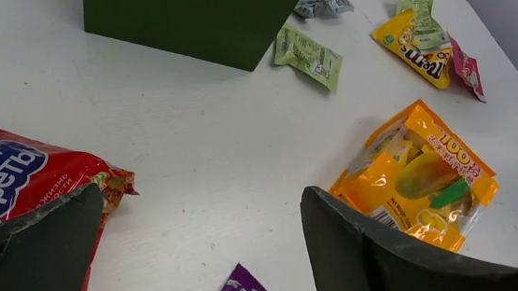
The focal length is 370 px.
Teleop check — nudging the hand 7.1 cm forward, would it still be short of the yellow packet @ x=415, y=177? yes
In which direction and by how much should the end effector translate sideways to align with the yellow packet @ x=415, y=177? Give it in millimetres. That's 219 mm to the right.
